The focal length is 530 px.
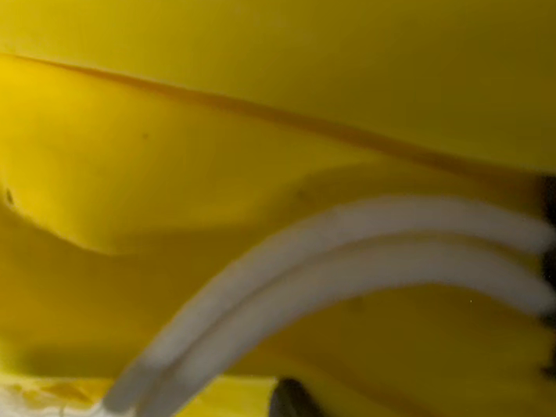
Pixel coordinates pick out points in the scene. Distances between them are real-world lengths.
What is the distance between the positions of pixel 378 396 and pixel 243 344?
0.02m

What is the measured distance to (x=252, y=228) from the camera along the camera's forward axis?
0.10 metres

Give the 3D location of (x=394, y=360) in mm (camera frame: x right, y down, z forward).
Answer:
(17, 22, 99)

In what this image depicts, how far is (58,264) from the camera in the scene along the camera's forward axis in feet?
0.34

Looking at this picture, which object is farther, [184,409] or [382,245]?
[184,409]

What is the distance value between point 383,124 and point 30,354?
0.255ft

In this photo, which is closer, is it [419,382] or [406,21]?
[406,21]

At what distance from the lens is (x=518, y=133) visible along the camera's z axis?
8.3cm

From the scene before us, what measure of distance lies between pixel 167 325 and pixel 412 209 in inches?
1.71

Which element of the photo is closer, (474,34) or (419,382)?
(474,34)

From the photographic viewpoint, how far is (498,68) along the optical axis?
0.08 m

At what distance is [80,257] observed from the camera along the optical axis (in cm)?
10.5

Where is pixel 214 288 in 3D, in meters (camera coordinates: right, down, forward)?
(-0.011, 0.012, 0.092)

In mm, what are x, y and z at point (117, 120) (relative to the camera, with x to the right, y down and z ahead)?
(-29, -15, 94)

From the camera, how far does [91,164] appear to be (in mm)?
98

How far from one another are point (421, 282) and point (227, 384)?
0.04 m

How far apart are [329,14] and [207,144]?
29mm

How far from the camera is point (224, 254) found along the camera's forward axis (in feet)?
0.32

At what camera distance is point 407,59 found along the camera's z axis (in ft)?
0.26

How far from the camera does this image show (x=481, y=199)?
0.298 feet
